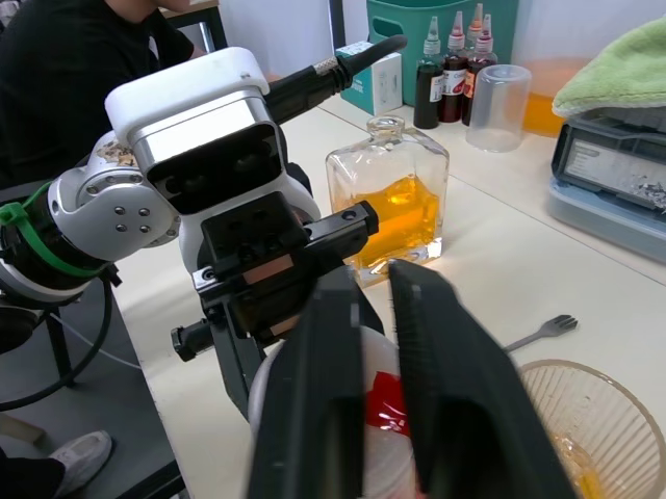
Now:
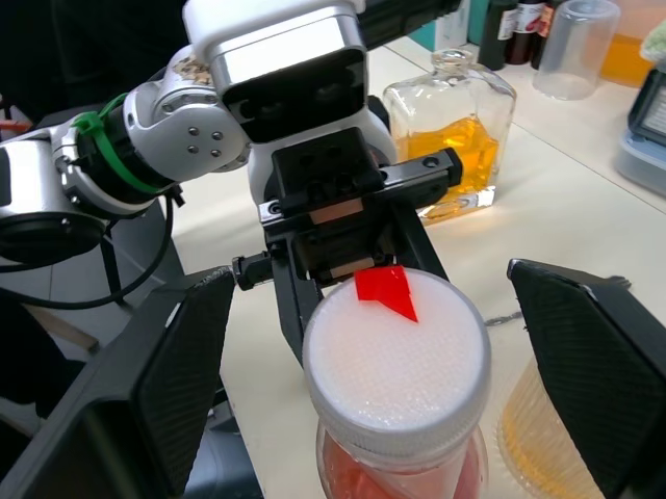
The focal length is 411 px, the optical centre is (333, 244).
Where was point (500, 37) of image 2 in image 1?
[431, 100]
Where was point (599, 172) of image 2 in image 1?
[535, 216]
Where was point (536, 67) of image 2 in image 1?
[467, 123]
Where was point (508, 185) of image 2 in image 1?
[454, 236]
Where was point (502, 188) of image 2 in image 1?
[449, 239]
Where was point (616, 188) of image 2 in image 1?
[552, 230]
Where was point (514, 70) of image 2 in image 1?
[448, 127]
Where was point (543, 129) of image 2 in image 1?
[480, 180]
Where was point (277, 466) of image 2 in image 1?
out of view
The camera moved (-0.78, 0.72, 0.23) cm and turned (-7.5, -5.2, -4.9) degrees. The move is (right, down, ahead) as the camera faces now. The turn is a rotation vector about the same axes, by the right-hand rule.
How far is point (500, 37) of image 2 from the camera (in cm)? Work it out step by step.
Match in image 1: (431, 100)
Lens distortion: small
With the camera's turn undone = (431, 100) rotated by (7.5, 5.2, 4.9) degrees = (494, 43)
Disparity in x = 494 - 500 = -6 px, too small to triangulate
Depth by eye ≈ 52.1 cm
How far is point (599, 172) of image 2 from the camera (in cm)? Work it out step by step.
Match in image 1: (535, 216)
Lens distortion: small
With the camera's turn undone = (535, 216) rotated by (7.5, 5.2, 4.9) degrees = (591, 179)
Disparity in x = 591 - 599 = -8 px, too small to triangulate
Depth by eye ≈ 40.2 cm
